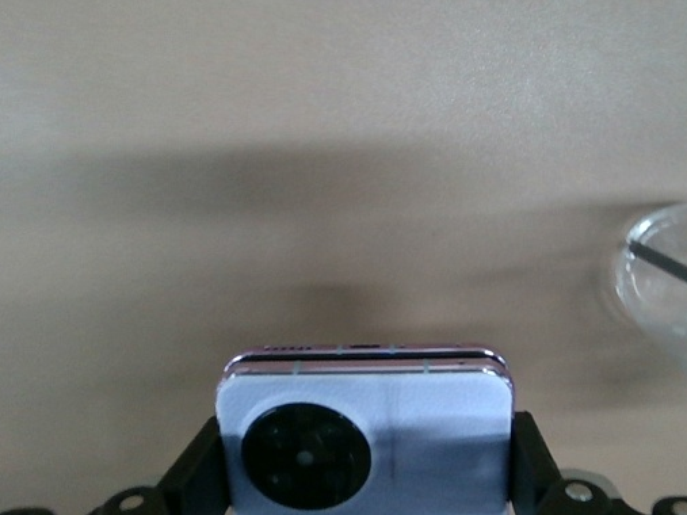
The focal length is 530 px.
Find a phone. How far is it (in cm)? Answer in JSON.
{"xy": [365, 439], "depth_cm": 12.6}
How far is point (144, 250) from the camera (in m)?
0.226
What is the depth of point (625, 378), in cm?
24.3
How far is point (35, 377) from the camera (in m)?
0.238
